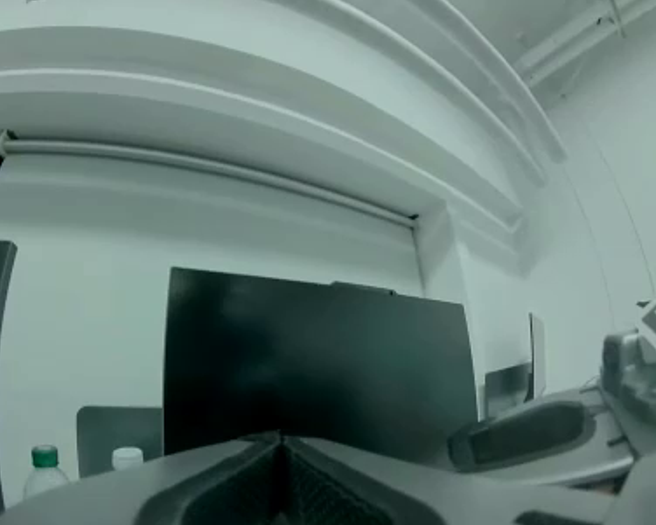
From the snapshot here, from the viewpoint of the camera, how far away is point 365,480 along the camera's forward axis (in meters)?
0.057

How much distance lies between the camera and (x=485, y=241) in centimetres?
143.9

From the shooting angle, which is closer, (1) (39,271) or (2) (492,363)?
(1) (39,271)

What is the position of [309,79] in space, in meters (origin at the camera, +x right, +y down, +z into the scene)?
(-0.043, -0.643, 0.861)

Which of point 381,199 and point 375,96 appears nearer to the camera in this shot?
point 375,96

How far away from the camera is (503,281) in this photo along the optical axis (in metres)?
1.426

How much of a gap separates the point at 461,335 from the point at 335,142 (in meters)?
0.756

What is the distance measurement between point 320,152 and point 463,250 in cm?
77.5

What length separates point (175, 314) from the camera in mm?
227

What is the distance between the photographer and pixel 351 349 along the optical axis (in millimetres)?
324

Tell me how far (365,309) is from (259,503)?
0.306 metres

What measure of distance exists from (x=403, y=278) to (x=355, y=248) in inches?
11.50

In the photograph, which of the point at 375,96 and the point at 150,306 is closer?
the point at 150,306

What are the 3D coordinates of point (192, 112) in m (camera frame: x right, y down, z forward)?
(-0.371, -0.456, 0.677)

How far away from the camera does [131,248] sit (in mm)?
613

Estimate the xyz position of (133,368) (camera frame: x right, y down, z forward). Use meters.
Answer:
(-0.480, 0.252, 0.505)

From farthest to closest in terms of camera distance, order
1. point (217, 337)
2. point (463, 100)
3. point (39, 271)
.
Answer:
1. point (463, 100)
2. point (39, 271)
3. point (217, 337)

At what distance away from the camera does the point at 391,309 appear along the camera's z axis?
0.393 meters

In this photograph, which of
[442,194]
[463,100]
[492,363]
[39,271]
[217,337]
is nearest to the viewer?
[217,337]

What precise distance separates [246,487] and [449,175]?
1.589 m

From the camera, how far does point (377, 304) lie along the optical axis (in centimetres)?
38.1

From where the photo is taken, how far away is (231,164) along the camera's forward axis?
0.869m

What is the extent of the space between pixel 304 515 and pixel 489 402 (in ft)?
3.645
